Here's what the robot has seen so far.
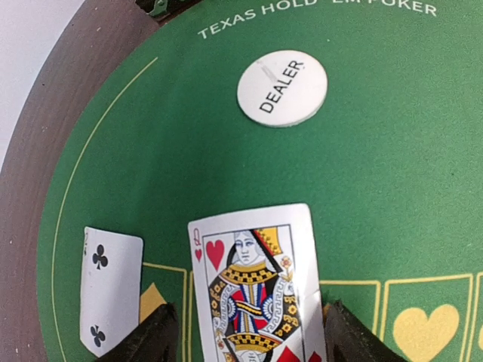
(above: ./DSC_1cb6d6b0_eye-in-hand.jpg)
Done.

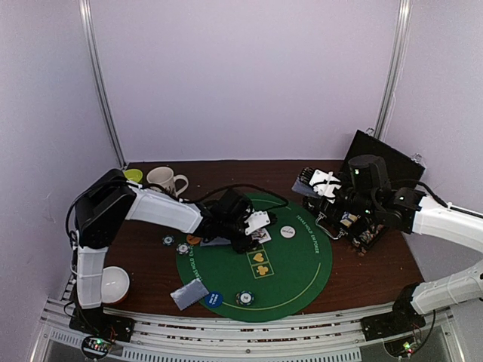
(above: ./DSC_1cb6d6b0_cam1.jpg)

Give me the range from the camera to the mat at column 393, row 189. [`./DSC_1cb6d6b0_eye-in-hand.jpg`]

about 0.097 m

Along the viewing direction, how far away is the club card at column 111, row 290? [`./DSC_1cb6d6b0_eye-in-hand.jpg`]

about 0.131 m

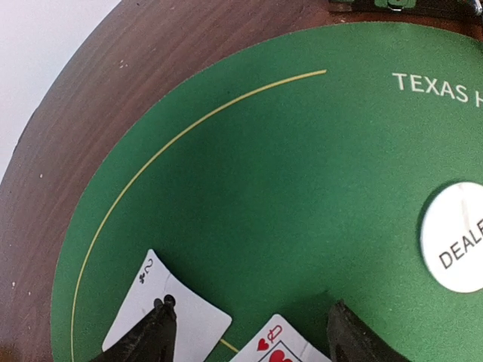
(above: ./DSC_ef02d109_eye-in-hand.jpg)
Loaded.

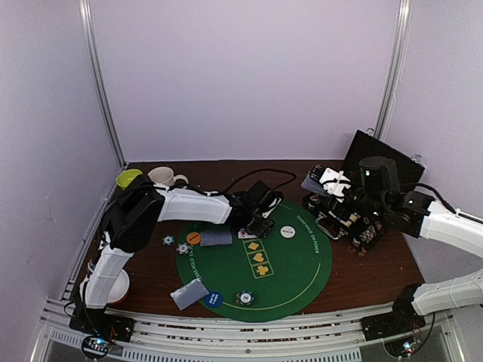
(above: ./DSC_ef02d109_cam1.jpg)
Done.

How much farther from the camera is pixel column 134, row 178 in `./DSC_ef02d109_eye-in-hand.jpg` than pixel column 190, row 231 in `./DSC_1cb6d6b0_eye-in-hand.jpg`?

0.023 m

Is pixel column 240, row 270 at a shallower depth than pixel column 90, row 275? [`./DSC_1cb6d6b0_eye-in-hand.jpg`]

yes

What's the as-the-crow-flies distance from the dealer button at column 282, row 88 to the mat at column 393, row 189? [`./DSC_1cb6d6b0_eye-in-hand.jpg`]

about 0.072 m

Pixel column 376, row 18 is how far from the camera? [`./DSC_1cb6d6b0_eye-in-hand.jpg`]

about 0.116 m

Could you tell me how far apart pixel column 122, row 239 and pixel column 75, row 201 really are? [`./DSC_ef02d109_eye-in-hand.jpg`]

about 0.071 m

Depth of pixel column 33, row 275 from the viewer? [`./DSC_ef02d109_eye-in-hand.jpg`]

about 0.178 m

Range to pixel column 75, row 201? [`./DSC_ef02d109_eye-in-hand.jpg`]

about 0.170 m

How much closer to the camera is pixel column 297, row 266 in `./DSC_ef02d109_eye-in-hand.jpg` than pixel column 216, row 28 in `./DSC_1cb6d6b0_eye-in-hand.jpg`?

0.049 m

